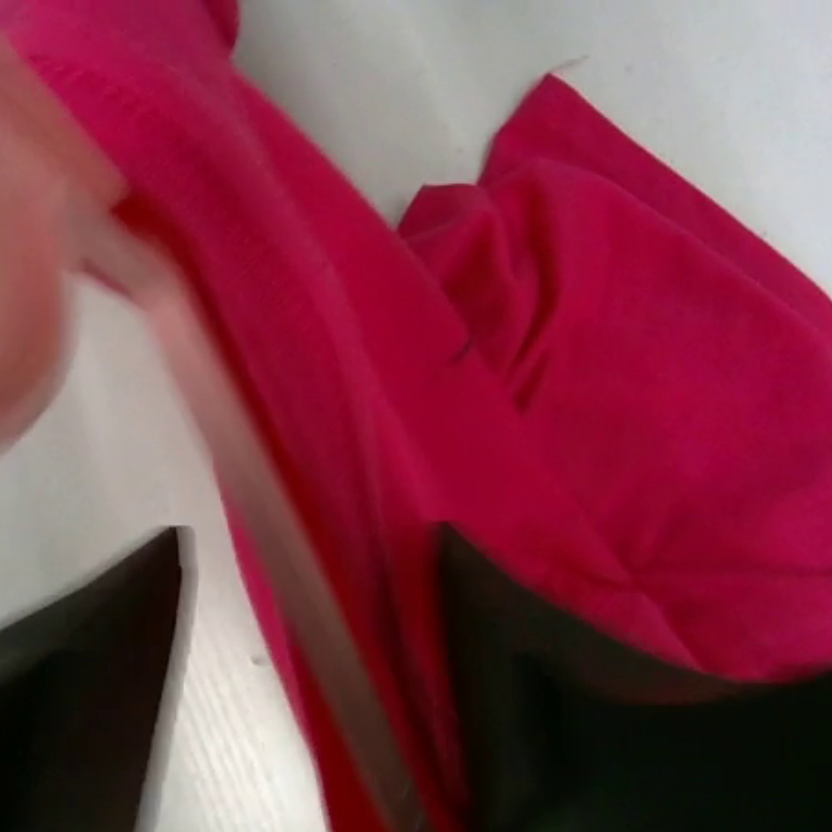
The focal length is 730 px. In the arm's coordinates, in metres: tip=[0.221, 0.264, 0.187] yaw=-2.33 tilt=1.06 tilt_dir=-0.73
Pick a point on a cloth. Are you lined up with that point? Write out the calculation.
Cloth: at (577, 371)
Spot straight below the gripper: (346, 561)
Gap right in the picture ≈ 0.097 m
Gap up in the picture ≈ 0.075 m
Picture right, in the arm's axes = (cos(yaw), sin(yaw)) = (cos(-2.33), sin(-2.33)) = (-0.688, -0.725)
Picture up, in the arm's axes = (-sin(yaw), cos(yaw)) = (0.725, -0.688)
Move = gap right × picture right + gap up × picture up = 0.097 × (-0.688, -0.725) + 0.075 × (0.725, -0.688) = (-0.012, -0.122) m
New position = tip + move = (0.221, 0.264) + (-0.012, -0.122) = (0.209, 0.142) m
Distance to move = √((-0.012)² + (-0.122)²) = 0.123 m
Lined up (within 0.02 m)? 0.123 ≥ 0.02, so no
